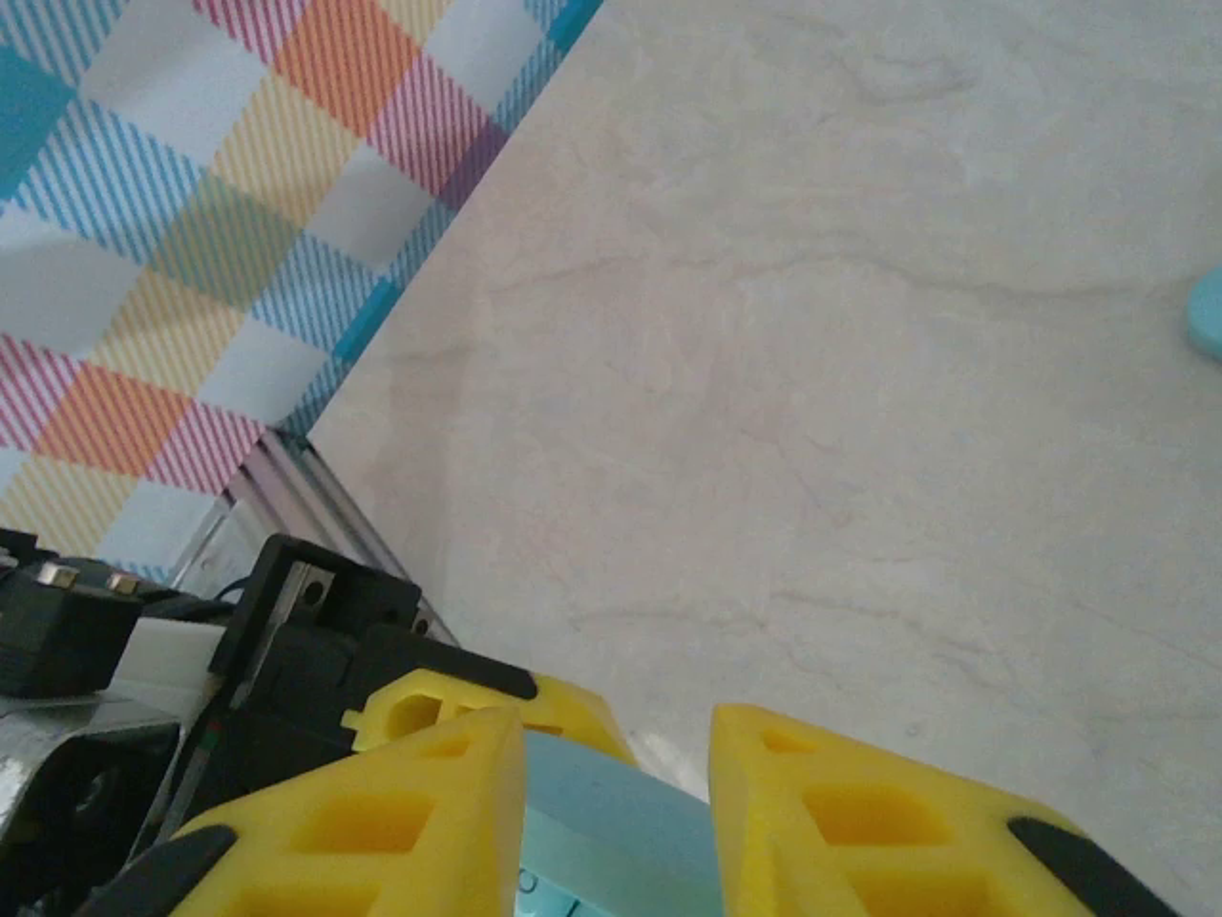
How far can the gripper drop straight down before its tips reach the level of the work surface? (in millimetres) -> The tips are 313 millimeters up.
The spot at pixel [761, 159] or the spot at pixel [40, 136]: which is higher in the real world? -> It's the spot at pixel [40, 136].
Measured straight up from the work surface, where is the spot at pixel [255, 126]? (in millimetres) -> It's 148 millimeters up.
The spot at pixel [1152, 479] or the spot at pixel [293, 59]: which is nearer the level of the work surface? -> The spot at pixel [1152, 479] is lower.
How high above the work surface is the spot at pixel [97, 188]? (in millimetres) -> Its height is 212 millimeters.
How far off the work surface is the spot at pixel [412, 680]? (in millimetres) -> It's 282 millimeters up.
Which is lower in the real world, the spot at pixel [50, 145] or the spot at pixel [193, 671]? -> The spot at pixel [50, 145] is lower.
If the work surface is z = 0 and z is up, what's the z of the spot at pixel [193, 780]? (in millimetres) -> Its height is 298 millimeters.
